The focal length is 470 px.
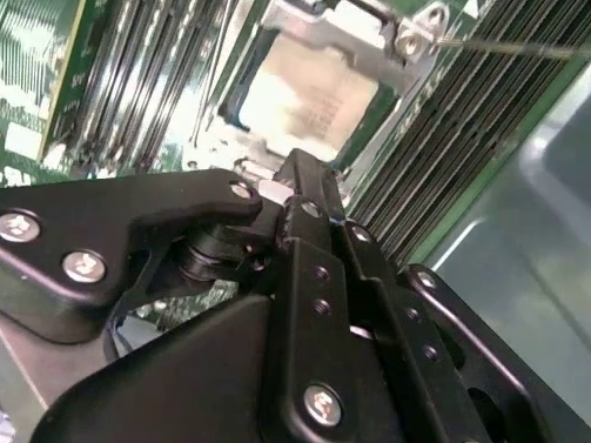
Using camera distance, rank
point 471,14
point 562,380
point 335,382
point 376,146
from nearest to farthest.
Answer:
point 335,382 < point 562,380 < point 471,14 < point 376,146

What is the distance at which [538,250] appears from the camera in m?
0.176

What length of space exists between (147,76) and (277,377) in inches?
5.60

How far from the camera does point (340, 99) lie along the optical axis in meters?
0.177

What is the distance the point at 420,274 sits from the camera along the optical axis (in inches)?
4.87

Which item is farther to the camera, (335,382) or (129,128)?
(129,128)

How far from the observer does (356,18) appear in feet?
0.508

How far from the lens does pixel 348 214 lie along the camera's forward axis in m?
0.213

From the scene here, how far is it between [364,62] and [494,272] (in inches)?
3.89

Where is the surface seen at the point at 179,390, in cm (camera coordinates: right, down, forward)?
(-1.6, 2.3, 6.3)

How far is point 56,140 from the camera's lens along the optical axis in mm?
164

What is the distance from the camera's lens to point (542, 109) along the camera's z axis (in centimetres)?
19.2

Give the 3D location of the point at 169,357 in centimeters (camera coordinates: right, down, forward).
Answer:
(-1.8, 2.0, 6.6)

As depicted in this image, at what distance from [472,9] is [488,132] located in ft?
0.164

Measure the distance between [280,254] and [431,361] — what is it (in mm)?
36

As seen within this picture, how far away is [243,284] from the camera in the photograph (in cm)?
11.4

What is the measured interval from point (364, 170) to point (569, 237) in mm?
80

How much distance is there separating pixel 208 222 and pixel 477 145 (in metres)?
0.140

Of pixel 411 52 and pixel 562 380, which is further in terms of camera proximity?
pixel 411 52

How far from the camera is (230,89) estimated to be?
17.6 centimetres

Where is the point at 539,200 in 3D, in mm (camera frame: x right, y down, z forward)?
(95, -8, 184)

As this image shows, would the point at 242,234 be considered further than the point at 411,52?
No

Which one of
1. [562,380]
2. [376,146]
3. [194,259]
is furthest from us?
[376,146]
